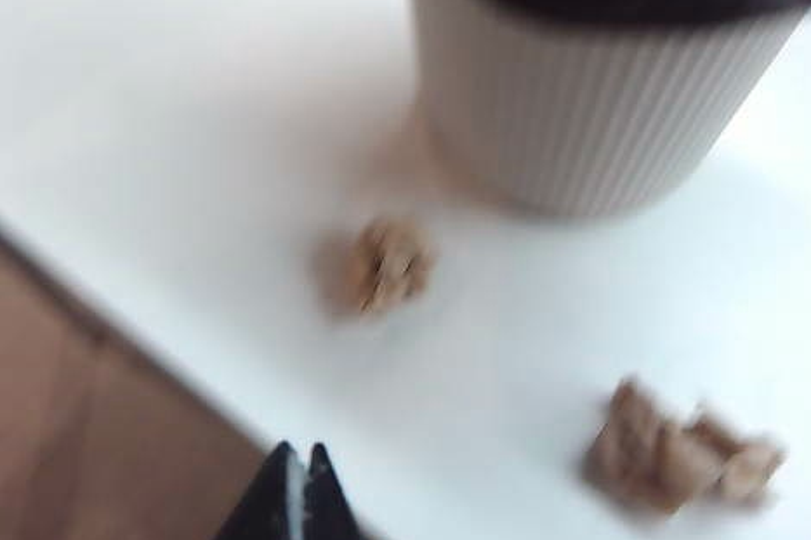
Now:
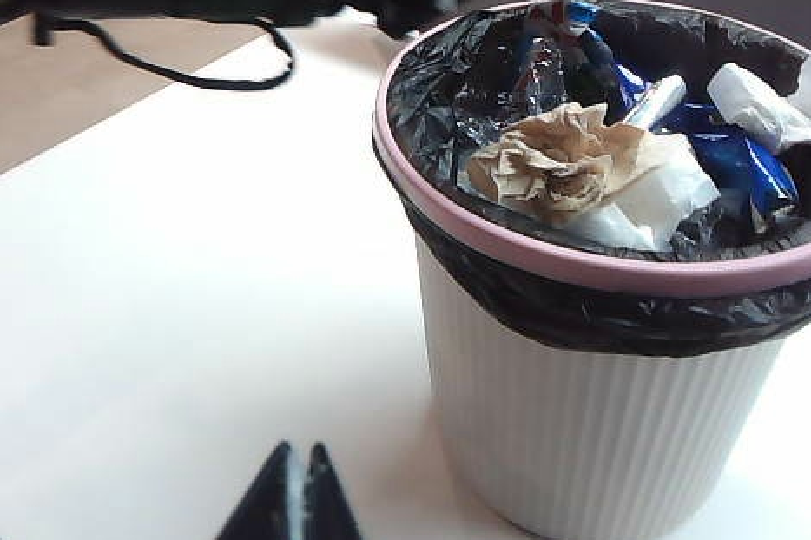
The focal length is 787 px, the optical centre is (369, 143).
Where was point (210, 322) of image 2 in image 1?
[186, 18]
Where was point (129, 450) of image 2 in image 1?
[114, 143]
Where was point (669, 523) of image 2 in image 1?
[644, 200]
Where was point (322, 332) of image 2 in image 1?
[303, 27]
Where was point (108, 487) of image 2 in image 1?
[98, 177]
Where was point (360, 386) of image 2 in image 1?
[344, 80]
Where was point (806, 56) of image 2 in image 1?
out of view
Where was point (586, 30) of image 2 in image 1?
out of view
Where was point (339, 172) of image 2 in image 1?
out of view
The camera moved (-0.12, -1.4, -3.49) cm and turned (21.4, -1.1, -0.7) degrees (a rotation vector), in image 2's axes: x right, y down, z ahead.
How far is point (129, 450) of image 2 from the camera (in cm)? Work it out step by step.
In image 1: (114, 143)
Lens distortion: small
Corrected for the turn = (114, 143) rotated by (-21.4, 1.1, 0.7) degrees = (111, 447)
Shift in x = 111 - 129 = -18 px
Pixels from centre = 111 - 369 = -258 px
Depth = (focal length * move right - pixels from centre * move ahead) / shift = (787 * (-0.12) - (-258) * (-3.49)) / (-18) = (-94.44 - 900.42) / (-18) = -994.86 / (-18) = 55.3 cm
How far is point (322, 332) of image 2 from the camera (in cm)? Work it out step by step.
In image 1: (303, 27)
Lens distortion: small
Corrected for the turn = (303, 27) rotated by (-21.4, 1.1, 0.7) degrees = (317, 324)
Shift in y = 324 - 332 = -8 px, too small to triangulate
Depth ~ 63.1 cm
